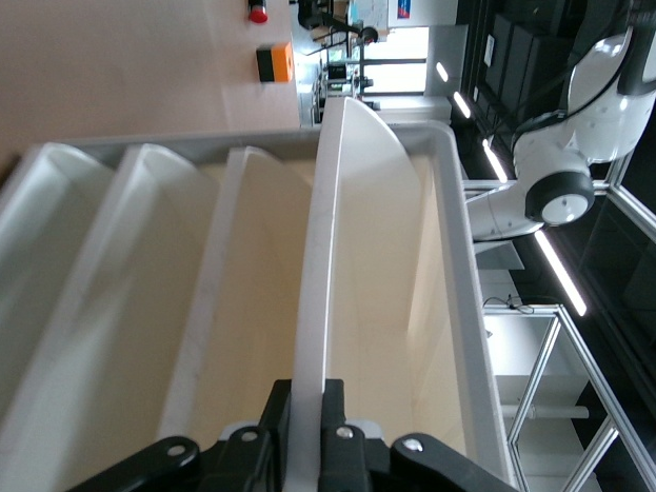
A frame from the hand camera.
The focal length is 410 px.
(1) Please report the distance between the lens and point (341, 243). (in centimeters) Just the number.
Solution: 30.4
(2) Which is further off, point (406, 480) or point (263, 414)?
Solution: point (263, 414)
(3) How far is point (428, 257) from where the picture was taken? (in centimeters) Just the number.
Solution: 30.1
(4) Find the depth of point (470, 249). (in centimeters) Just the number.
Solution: 21.1
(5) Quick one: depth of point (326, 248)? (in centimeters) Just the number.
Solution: 17.6
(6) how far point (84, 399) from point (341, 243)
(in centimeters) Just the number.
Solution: 18.4
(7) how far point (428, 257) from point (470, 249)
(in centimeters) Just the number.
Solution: 9.0
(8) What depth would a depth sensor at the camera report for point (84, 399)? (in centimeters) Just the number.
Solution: 21.0
